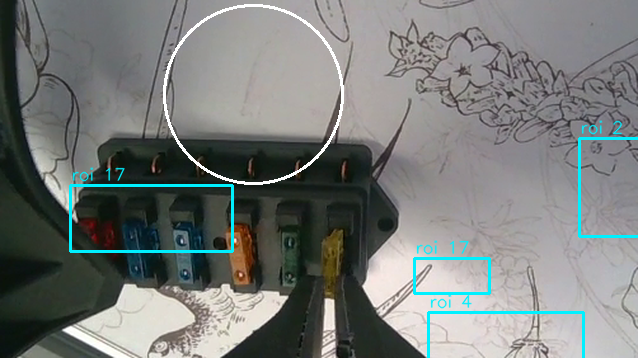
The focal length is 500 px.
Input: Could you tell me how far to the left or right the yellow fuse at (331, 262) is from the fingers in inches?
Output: Right by 0.2 inches.
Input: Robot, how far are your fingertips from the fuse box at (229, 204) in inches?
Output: About 1.4 inches.
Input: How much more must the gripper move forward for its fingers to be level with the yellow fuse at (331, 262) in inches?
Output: About 0.2 inches.
